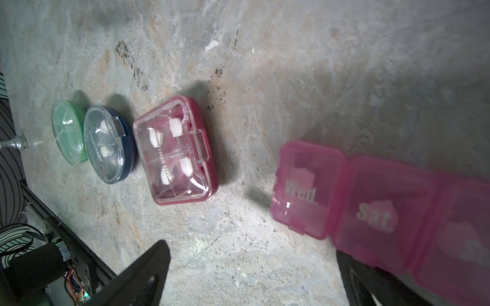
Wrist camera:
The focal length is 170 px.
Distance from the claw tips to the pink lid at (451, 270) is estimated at 0.081 m.
